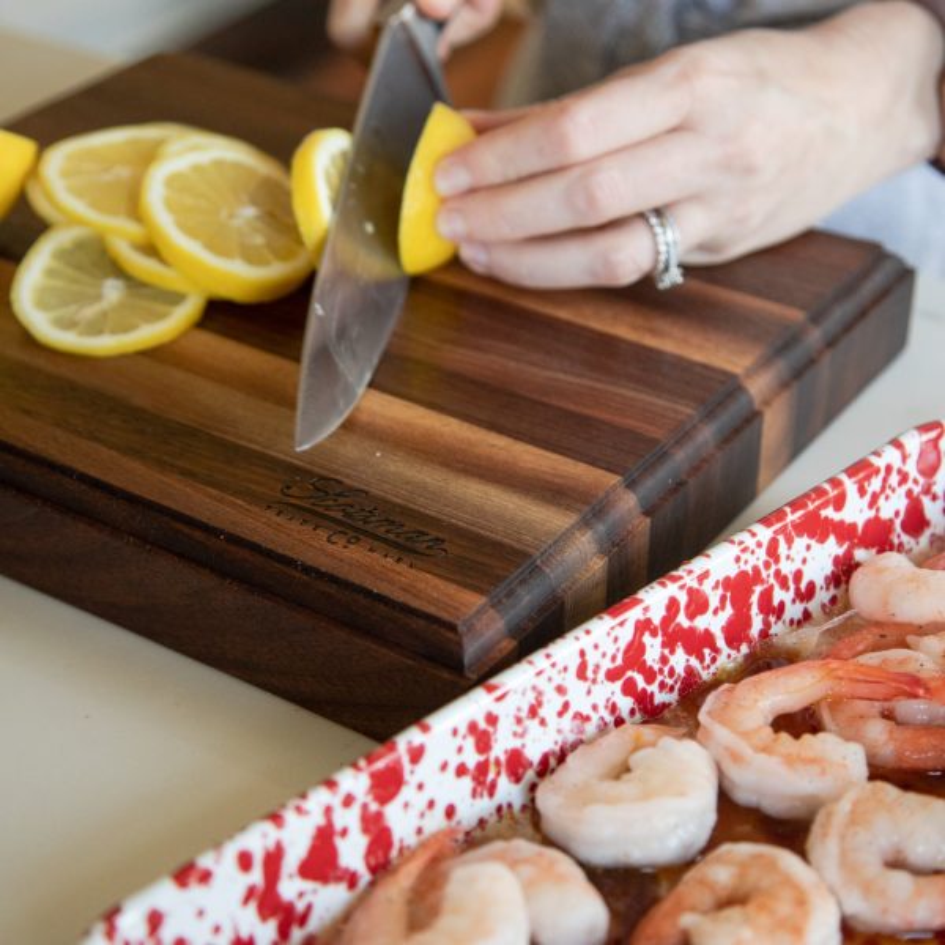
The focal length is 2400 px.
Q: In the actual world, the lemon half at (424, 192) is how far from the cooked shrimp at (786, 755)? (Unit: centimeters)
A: 22.7
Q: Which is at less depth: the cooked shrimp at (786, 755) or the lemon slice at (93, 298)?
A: cooked shrimp
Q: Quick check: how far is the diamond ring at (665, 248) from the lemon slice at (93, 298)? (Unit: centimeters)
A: 16.7
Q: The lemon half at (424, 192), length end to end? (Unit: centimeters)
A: 5.0
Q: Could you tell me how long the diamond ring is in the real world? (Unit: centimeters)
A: 2.4
